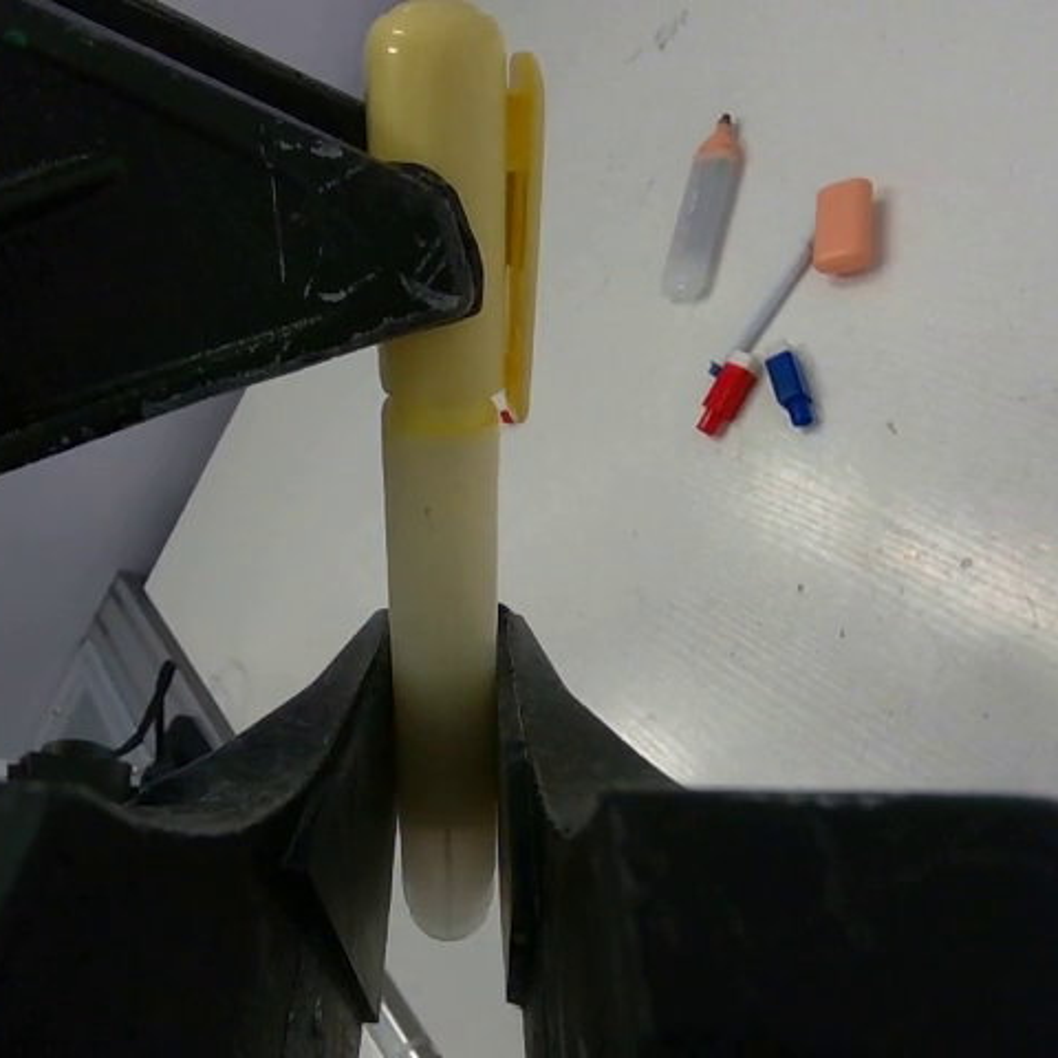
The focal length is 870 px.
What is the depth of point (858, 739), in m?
0.332
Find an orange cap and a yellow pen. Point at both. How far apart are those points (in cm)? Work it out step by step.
Orange cap: pixel (843, 252), depth ≈ 37.4 cm
Yellow pen: pixel (455, 111), depth ≈ 8.4 cm
Gap in the image plane ≈ 17.8 cm
Depth gap = 37.4 − 8.4 = 29.0 cm
Straight-line distance = √(gap in the image plane² + depth gap²) = √(17.8² + 29.0²) = 34.0 cm
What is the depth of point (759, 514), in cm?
38.5
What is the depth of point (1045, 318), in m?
0.328
